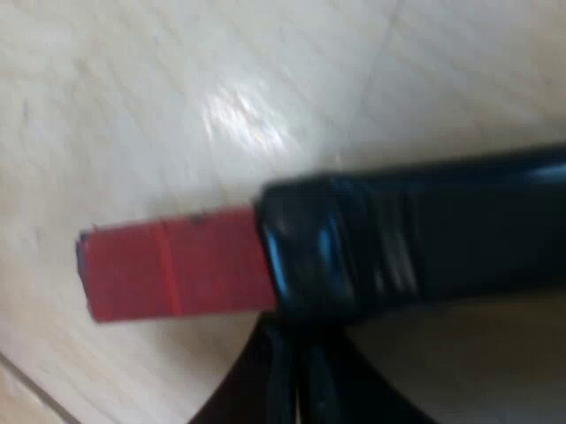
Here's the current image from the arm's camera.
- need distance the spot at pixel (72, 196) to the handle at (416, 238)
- Roughly 10.5 centimeters.
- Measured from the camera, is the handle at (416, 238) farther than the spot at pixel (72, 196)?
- Nope.
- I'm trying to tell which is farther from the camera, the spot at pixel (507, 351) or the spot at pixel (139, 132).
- The spot at pixel (139, 132).
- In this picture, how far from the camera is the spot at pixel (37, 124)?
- Roughly 15.5 centimeters.
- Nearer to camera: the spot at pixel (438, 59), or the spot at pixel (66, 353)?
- The spot at pixel (438, 59).
